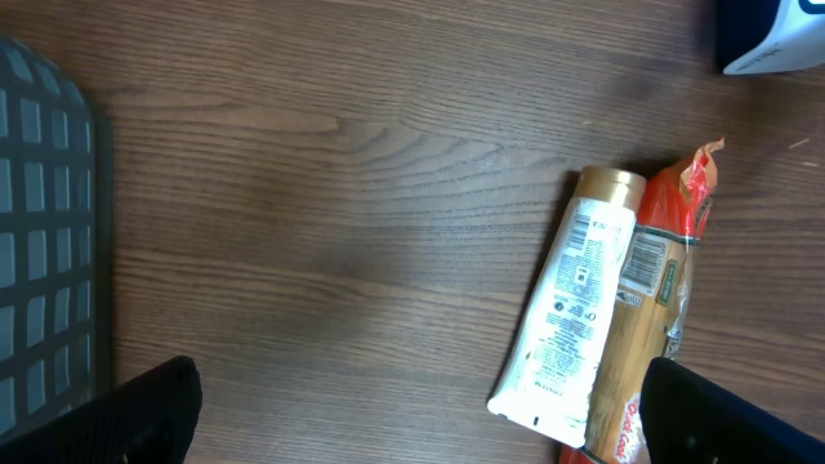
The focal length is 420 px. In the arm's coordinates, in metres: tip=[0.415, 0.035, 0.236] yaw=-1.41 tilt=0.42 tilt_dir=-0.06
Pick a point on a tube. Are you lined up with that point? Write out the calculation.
Tube: at (539, 397)
Going straight down, the gripper lands at: (384, 262)
Offset right in the image: about 0.122 m
Offset up in the image: about -0.104 m
Image right, in the arm's axes = (cos(yaw), sin(yaw)) = (cos(-1.41), sin(-1.41)) = (0.160, -0.987)
Image up, in the arm's axes = (-sin(yaw), cos(yaw)) = (0.987, 0.160)
Move = offset right * image right + offset up * image up = 0.122 * (0.160, -0.987) + (-0.104) * (0.987, 0.160) = (-0.083, -0.137) m
New position = tip + move = (0.415, 0.035) + (-0.083, -0.137) = (0.332, -0.102) m
Length of the move = sqrt((-0.083)^2 + (-0.137)^2) = 0.160 m
Lined up (within 0.02 m)? 0.160 >= 0.02, so no
